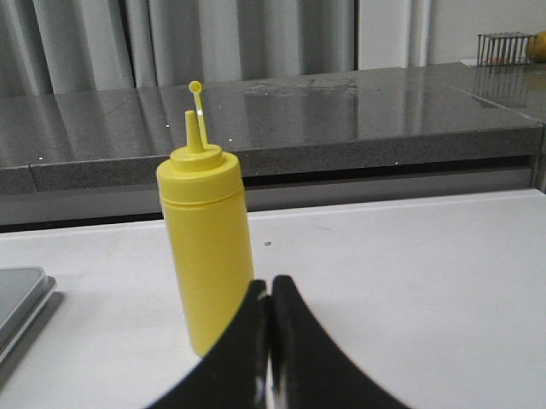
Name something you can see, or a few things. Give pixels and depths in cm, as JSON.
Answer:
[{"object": "seasoning bottle", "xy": [206, 247], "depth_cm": 30.3}]

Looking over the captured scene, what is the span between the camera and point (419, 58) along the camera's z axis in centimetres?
109.4

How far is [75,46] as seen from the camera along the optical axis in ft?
3.62

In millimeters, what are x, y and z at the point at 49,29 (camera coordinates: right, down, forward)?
(-546, -410, 1051)

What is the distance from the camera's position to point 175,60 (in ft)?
3.64

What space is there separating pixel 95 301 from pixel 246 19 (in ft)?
2.83

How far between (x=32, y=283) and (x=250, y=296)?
1.287 ft

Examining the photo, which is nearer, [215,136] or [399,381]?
[399,381]

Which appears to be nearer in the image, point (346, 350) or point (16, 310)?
point (346, 350)

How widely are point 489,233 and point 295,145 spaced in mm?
260

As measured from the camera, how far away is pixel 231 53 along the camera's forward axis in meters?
1.10

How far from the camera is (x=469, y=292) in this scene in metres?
0.40

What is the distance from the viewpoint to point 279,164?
0.58m

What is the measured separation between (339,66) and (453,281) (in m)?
0.82

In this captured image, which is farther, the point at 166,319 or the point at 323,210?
the point at 323,210

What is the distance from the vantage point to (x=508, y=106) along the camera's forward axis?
66.4 centimetres

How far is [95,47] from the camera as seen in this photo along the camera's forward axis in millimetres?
1073

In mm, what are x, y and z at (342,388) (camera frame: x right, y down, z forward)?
(11, 30, 65)
